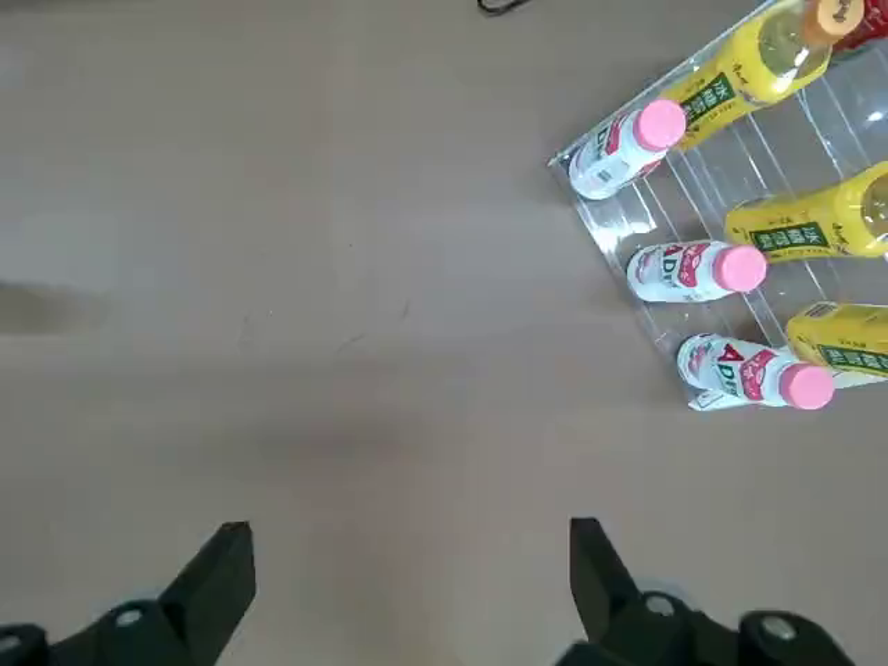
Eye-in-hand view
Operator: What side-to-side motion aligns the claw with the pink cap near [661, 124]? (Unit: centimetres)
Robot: 18.6 centimetres to the right.
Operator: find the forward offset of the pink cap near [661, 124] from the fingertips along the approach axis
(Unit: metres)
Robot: 0.313 metres.
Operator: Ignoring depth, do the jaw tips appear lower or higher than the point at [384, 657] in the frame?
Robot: Higher.
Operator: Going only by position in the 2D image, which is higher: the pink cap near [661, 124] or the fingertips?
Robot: The pink cap near [661, 124].
